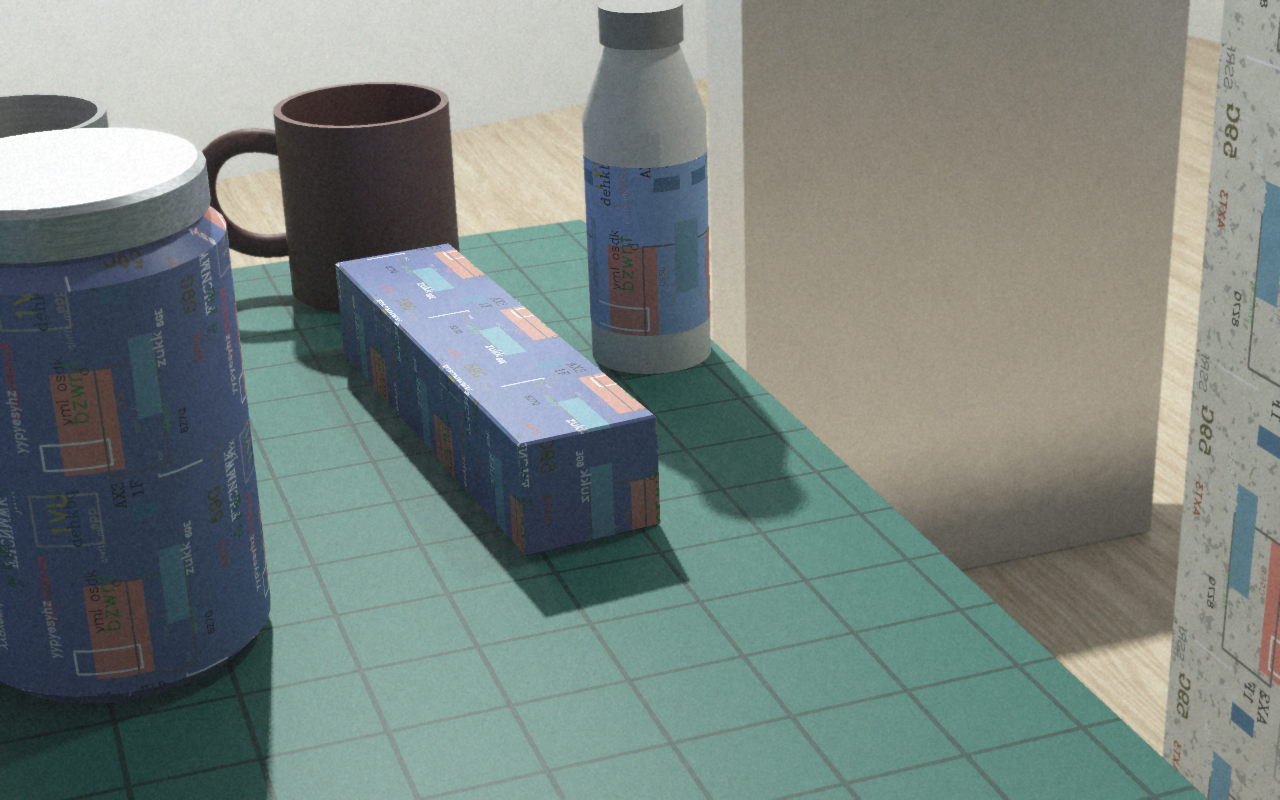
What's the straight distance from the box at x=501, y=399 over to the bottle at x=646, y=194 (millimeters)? 121 millimeters
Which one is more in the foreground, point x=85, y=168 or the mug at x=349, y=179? Point x=85, y=168
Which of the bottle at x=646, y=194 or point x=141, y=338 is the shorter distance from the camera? Point x=141, y=338
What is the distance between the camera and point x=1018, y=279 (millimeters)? 2062 millimeters
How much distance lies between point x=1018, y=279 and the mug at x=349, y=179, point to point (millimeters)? 1364 millimeters
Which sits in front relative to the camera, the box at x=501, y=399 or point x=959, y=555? The box at x=501, y=399
